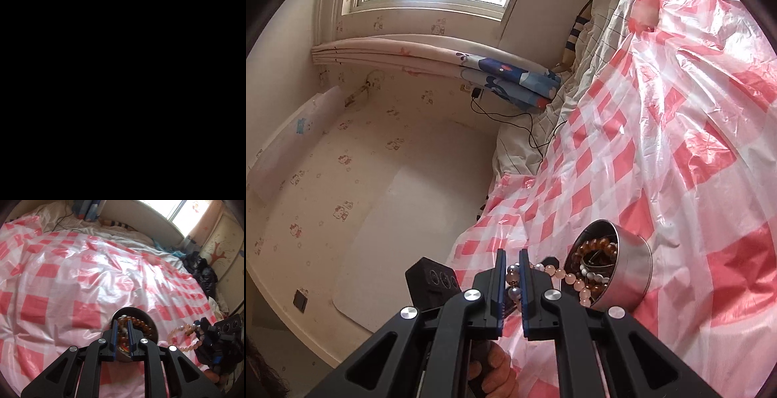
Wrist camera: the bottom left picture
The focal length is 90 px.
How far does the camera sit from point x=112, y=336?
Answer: The camera is 8.0 centimetres from point x=112, y=336.
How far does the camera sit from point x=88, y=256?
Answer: The camera is 30.2 centimetres from point x=88, y=256.
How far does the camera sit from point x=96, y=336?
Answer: The camera is 15.6 centimetres from point x=96, y=336.
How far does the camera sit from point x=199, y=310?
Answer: The camera is 44.6 centimetres from point x=199, y=310.
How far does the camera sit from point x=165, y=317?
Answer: The camera is 25.5 centimetres from point x=165, y=317.
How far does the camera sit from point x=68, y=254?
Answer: The camera is 25.3 centimetres from point x=68, y=254.
